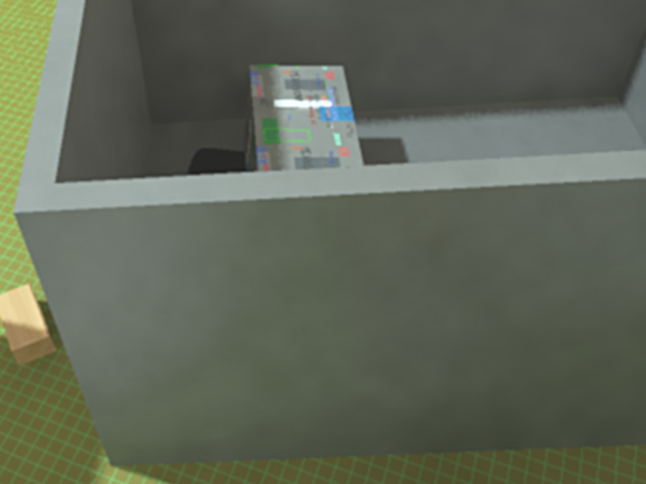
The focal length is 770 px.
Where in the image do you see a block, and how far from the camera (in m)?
(23, 324), 0.466 m

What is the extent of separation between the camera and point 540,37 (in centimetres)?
59.6

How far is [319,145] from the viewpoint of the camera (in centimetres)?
50.1

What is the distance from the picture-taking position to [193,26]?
0.546 meters

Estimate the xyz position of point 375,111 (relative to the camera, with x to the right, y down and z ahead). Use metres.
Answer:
(0.041, -0.105, 0.631)

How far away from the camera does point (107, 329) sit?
1.076 feet

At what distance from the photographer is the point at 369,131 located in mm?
616

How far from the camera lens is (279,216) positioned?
28.3 cm

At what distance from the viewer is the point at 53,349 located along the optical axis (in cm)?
47.5

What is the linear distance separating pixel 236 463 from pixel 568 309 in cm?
20.3

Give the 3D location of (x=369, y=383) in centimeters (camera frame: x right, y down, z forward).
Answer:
(2.1, 6.8, 38.6)

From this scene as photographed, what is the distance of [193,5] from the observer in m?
0.532
